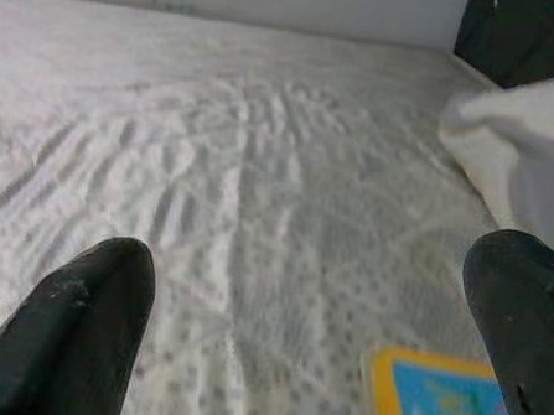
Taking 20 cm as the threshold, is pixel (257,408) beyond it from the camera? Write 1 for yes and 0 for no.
1
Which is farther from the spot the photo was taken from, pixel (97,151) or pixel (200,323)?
pixel (97,151)
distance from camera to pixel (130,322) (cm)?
9.1
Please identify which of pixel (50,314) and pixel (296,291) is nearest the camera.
pixel (50,314)
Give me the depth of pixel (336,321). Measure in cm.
38.0
